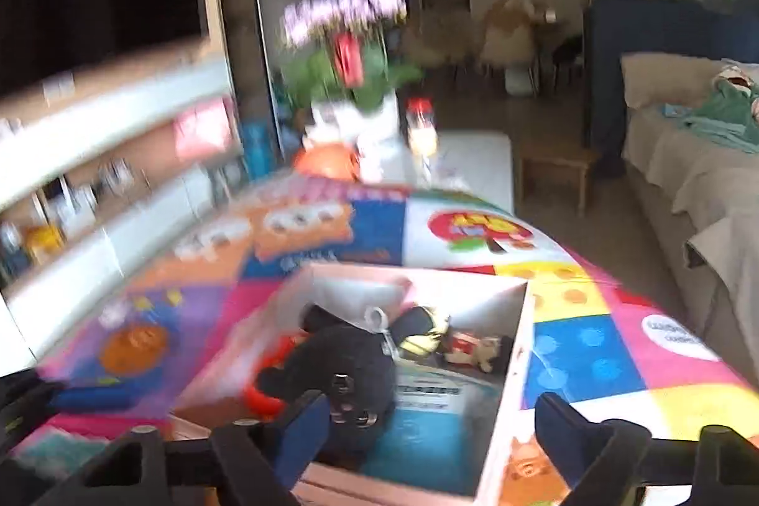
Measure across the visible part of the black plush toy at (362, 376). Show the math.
True size ≈ 6.3 cm
Edge pixels: (309, 335), (394, 401)
Size in the image = sqrt((394 - 309)^2 + (401 - 335)^2) = 108 px
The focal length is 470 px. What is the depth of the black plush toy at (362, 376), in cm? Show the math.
Distance from the camera = focal length * true size / size in the image = 470 * 6.3 / 108 = 27.4 cm
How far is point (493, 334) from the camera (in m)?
0.356
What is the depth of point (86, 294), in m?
1.502
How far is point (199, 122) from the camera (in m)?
2.214
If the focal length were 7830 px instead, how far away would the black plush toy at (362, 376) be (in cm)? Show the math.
Distance from the camera = focal length * true size / size in the image = 7830 * 6.3 / 108 = 456.8 cm
